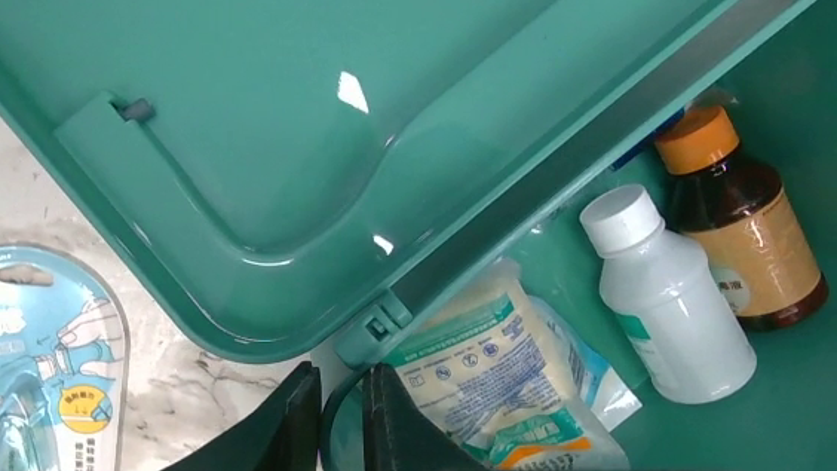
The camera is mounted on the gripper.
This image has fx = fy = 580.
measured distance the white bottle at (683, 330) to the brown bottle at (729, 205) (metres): 0.055
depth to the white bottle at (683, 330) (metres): 0.240
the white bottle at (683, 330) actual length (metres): 0.099
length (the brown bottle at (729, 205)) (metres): 0.098
